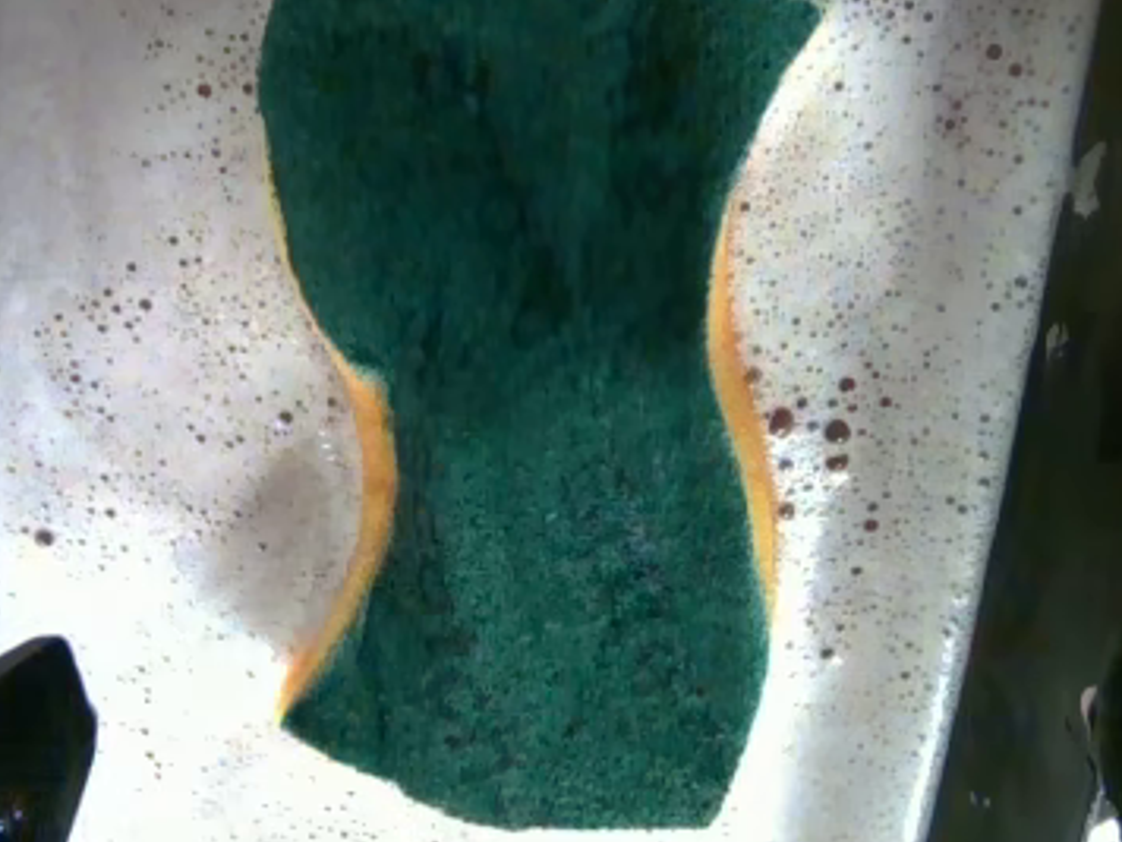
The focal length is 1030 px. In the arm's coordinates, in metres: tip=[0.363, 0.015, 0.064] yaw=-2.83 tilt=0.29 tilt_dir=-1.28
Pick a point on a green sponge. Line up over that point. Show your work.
Green sponge: pixel (531, 389)
Where the gripper would land: (589, 544)
Offset right in the picture ≈ -0.007 m
Offset up in the picture ≈ 0.021 m
Picture right, in the arm's axes = (cos(yaw), sin(yaw)) = (cos(-2.83), sin(-2.83)) = (-0.952, -0.307)
Picture up, in the arm's axes = (-sin(yaw), cos(yaw)) = (0.307, -0.952)
Move = offset right · picture right + offset up · picture up = -0.007 · (-0.952, -0.307) + 0.021 · (0.307, -0.952) = (0.013, -0.018) m
Target = tip + move = (0.363, 0.015) + (0.013, -0.018) = (0.376, -0.003) m
Length of the move = √(0.013² + (-0.018)²) = 0.022 m
Lined up before the move (within 0.02 m)? 0.022 ≥ 0.02, so no
